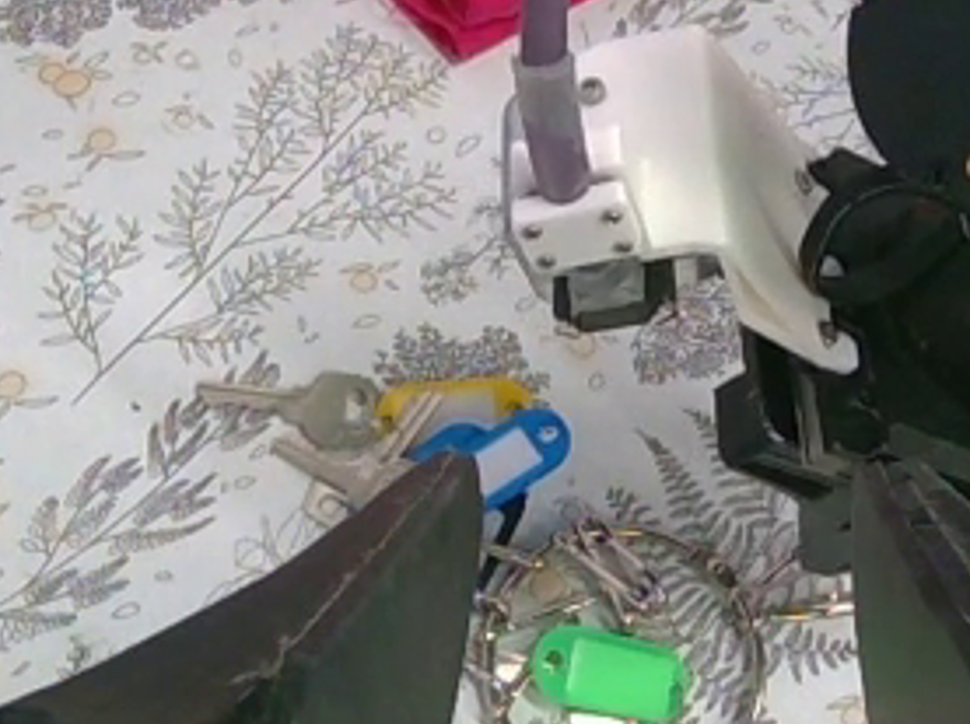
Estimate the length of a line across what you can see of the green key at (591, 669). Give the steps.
True size: about 4.6 cm
Edges: (533, 660), (688, 686)
Size in pixels = sqrt((688 - 533)^2 + (686 - 660)^2) = 157 px
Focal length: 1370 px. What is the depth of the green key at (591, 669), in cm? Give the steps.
Distance from the camera = focal length * true size / size in pixels = 1370 * 4.6 / 157 = 40.1 cm
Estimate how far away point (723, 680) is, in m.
0.404
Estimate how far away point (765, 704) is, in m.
0.403
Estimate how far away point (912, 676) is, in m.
0.114
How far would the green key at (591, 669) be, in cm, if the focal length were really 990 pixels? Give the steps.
Distance from the camera = focal length * true size / size in pixels = 990 * 4.6 / 157 = 29.0 cm
